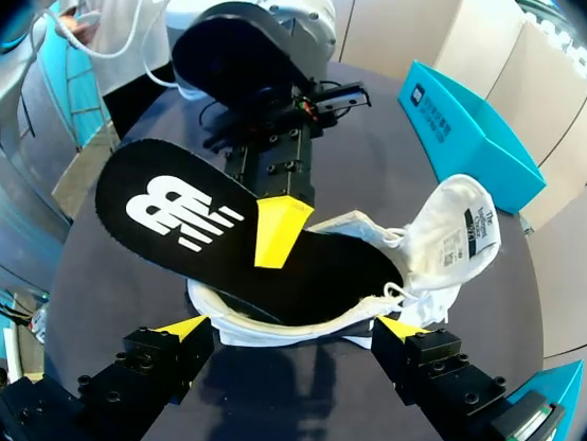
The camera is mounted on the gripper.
Now determine: the point at [426, 137] or the point at [359, 422], which is farther from the camera? Answer in a sentence. -> The point at [426, 137] is the more distant one.
Between the point at [214, 381] and the point at [108, 298], how far is it? Round it. Answer in a sentence. -> That's roughly 7 inches.
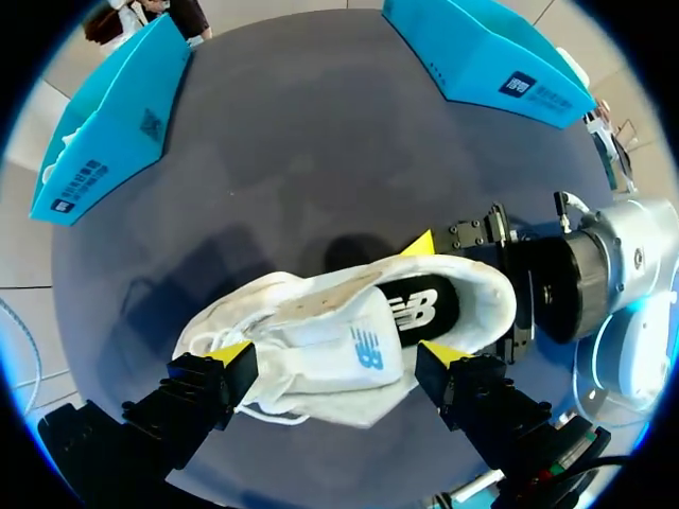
Now determine: the point at [307, 288] or the point at [393, 334], which is farther from the camera? Answer in a sentence. -> The point at [307, 288] is the more distant one.
Between the point at [393, 334] and the point at [225, 138], how far is it? Round it. Answer in a sentence. -> That's roughly 11 inches.
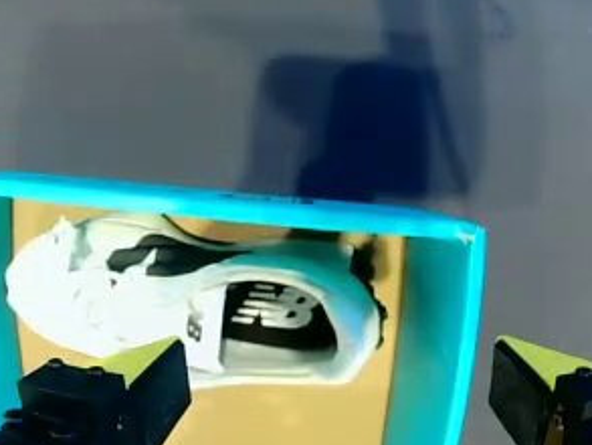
Now determine: the point at [126, 265] or the point at [120, 433], which is farther from the camera? Answer in a sentence. -> The point at [126, 265] is the more distant one.
Between the point at [435, 47] and the point at [368, 300], how far is it? Round it. Answer in a sentence. -> That's roughly 8 inches.
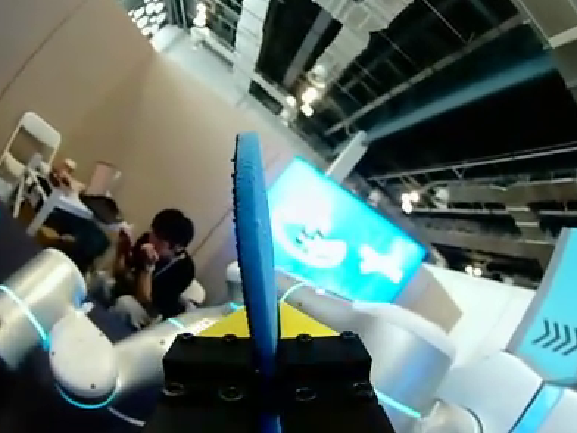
Now determine: the point at [72, 183] or the point at [218, 212], which is farther from the camera? Answer in a sentence. -> The point at [218, 212] is the more distant one.
Between the point at [159, 184] and the point at [84, 33], how far is it? Round it. Answer in a sentence. -> That's roughly 54 inches.
